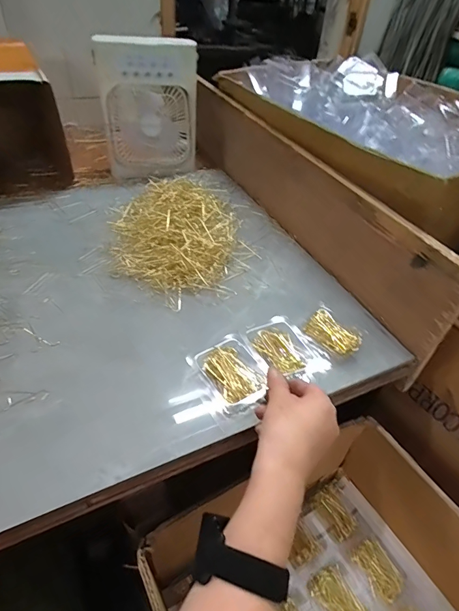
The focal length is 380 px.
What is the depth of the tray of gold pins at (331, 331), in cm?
48.6
